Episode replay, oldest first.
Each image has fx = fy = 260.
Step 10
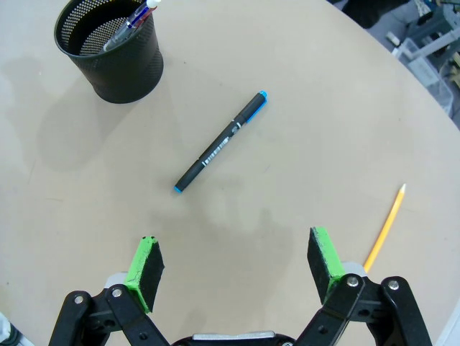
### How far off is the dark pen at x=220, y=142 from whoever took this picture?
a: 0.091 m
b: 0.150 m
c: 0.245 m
c

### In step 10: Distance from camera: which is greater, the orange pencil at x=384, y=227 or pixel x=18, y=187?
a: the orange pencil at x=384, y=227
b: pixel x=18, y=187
a

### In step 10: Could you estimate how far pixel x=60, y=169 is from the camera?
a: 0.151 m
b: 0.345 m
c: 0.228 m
c

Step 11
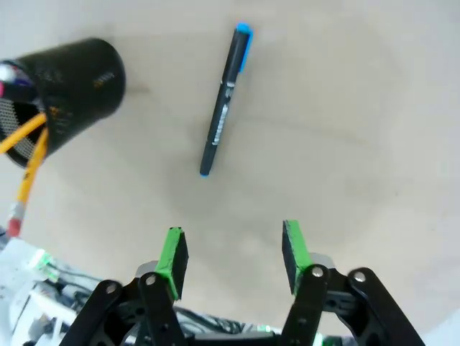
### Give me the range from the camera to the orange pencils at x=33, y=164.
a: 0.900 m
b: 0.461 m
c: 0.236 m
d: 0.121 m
d

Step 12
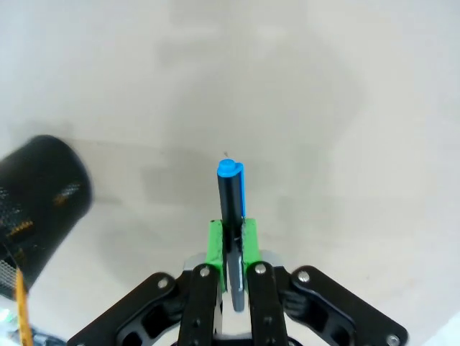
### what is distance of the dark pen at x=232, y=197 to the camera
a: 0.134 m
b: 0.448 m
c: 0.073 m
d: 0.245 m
a

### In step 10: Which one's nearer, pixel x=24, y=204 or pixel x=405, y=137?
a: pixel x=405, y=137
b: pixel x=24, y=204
b

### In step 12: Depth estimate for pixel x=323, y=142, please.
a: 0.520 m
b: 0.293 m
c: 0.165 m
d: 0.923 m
c

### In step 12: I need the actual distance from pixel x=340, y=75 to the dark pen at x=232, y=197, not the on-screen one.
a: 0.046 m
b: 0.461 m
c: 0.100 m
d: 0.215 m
c

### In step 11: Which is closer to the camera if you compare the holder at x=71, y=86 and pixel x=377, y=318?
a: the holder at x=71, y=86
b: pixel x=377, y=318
b

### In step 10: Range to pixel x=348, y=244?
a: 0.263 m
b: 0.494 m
a

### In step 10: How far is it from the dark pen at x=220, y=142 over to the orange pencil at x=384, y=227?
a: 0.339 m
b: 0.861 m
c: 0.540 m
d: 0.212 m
d

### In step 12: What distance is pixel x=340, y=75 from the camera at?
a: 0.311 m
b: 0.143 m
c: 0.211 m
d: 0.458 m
b

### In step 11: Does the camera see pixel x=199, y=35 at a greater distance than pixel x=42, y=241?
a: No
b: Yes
a

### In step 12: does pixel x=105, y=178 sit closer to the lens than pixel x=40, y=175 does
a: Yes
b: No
b

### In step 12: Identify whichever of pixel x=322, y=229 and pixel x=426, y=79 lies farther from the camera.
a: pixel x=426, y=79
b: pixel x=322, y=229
b

